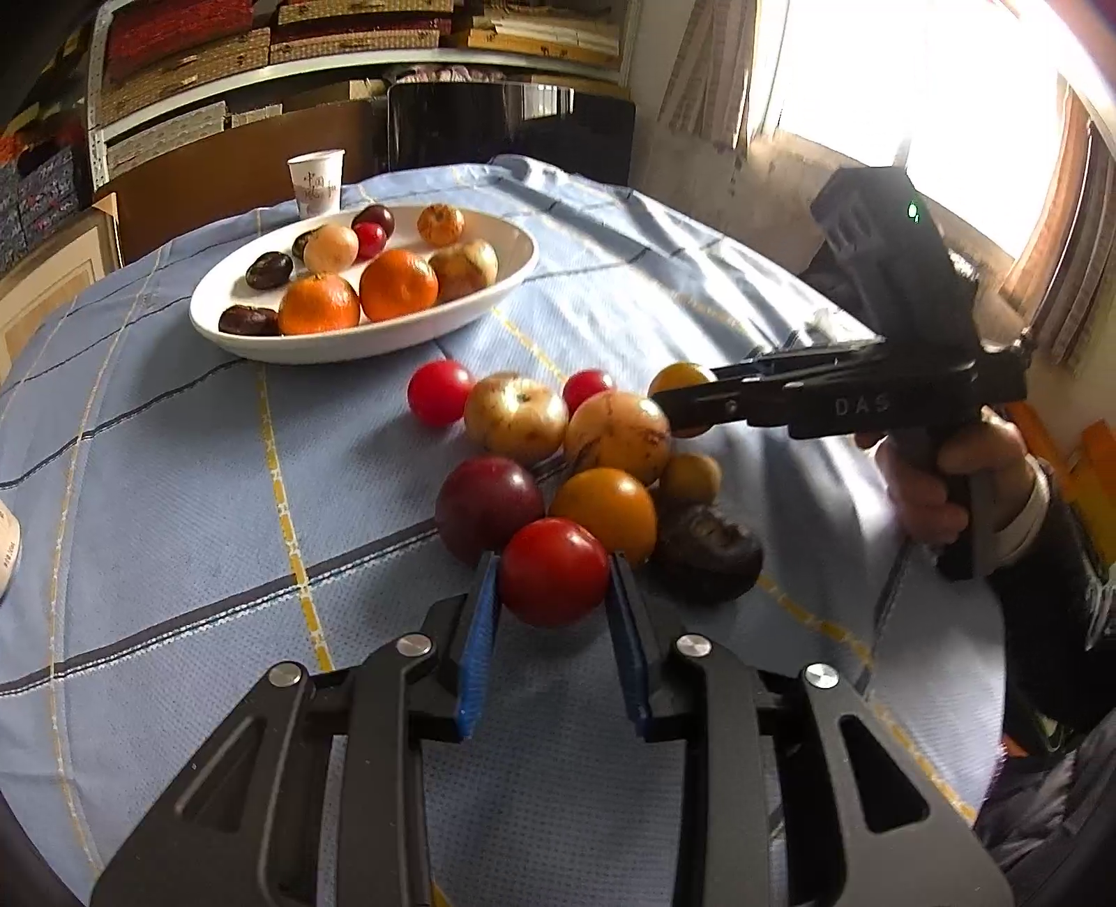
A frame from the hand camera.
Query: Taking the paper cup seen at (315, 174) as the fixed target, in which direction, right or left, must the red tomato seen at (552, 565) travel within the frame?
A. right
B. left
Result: B
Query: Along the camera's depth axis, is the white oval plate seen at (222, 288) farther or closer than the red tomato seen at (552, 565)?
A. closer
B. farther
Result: B
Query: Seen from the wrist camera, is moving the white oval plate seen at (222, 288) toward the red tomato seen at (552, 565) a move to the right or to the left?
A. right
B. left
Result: A
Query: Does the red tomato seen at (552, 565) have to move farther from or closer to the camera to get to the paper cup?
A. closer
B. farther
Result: B
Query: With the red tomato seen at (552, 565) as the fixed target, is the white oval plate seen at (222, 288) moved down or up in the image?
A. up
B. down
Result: B
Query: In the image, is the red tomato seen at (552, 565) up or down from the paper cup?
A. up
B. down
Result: B
